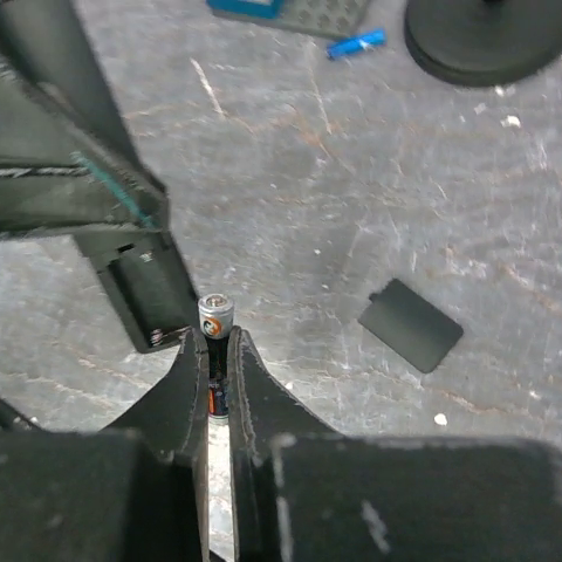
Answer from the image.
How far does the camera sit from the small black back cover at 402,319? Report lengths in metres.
0.329 metres
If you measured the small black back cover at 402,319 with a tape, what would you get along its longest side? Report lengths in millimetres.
58 millimetres
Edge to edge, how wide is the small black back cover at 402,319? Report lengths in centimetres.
3.7 centimetres
